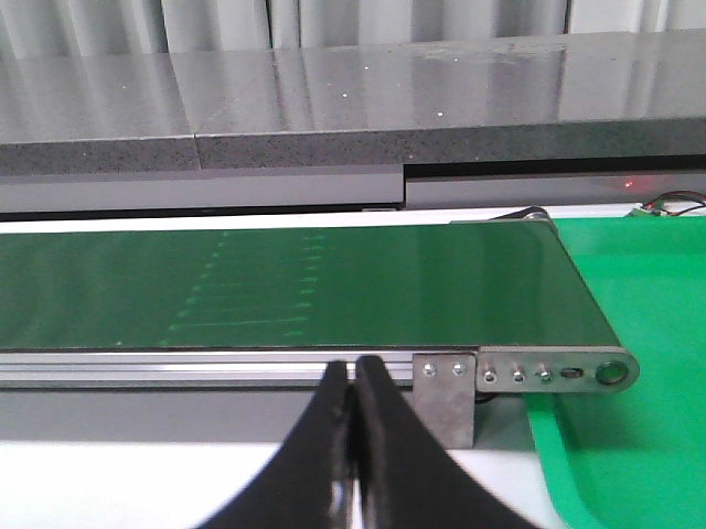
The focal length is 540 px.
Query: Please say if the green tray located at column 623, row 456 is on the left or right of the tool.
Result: right
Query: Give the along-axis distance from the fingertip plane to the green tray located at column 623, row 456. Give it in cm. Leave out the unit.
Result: 15
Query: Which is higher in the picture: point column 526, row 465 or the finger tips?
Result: the finger tips
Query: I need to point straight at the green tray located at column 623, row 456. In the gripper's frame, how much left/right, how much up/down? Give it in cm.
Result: right by 15, down by 14
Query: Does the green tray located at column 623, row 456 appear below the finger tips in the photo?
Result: yes
